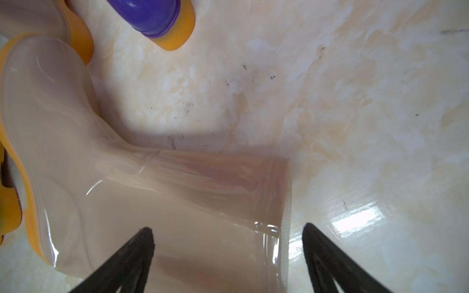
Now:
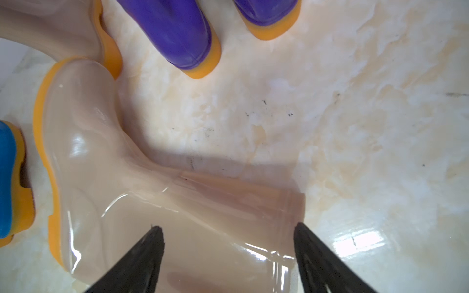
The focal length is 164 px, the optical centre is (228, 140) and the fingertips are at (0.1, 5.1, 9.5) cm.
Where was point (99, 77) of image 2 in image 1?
[61, 54]
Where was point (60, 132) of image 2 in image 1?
[24, 121]
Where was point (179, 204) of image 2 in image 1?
[159, 184]
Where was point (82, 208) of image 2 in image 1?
[58, 199]
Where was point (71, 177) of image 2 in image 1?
[43, 166]
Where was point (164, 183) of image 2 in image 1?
[141, 163]
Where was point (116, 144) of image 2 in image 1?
[87, 127]
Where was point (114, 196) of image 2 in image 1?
[91, 184]
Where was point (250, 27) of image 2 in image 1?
out of view
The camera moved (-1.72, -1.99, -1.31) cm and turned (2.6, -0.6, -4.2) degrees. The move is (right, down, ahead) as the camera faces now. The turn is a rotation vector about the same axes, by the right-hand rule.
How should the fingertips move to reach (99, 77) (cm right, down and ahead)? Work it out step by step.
Same point in image 1: (61, 54)
Lens distortion: small
Corrected for the turn = (61, 54) rotated by (-2.6, 0.6, 4.2) degrees = (75, 53)
Disparity in x = 75 - 99 = -24 px
Pixels from centre = 75 - 228 = -153 px
Depth = (focal length × move right - pixels from centre × move ahead) / disparity = (164 × (-1.72) - (-153) × (-1.31)) / (-24) = (-282.08 - 200.43) / (-24) = -482.51 / (-24) = 20.1 cm
Right of the camera ≈ -15.8 cm
Down from the camera ≈ -7.3 cm
Offset = (right, down, depth) - fingertips = (-15.8, -7.3, 20.1) - (0.1, 5.1, 9.5) = (-15.9, -12.4, 10.6) cm
Between the fingers? no
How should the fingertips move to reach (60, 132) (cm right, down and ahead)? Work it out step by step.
Same point in image 1: (24, 121)
Lens distortion: small
Corrected for the turn = (24, 121) rotated by (-2.6, 0.6, 4.2) degrees = (31, 114)
Disparity in x = 31 - 60 = -29 px
Pixels from centre = 31 - 228 = -197 px
Depth = (focal length × move right - pixels from centre × move ahead) / disparity = (164 × (-1.72) - (-197) × (-1.31)) / (-29) = (-282.08 - 258.07) / (-29) = -540.15 / (-29) = 18.6 cm
Right of the camera = (x - centre x) × depth / focal length = (60 - 228) × 18.6 / 164 = -19.1 cm
Down from the camera = (y - centre y) × depth / focal length = (132 - 140) × 18.6 / 164 = -0.9 cm
Offset = (right, down, depth) - fingertips = (-19.1, -0.9, 18.6) - (0.1, 5.1, 9.5) = (-19.2, -6.0, 9.1) cm
Between the fingers? no
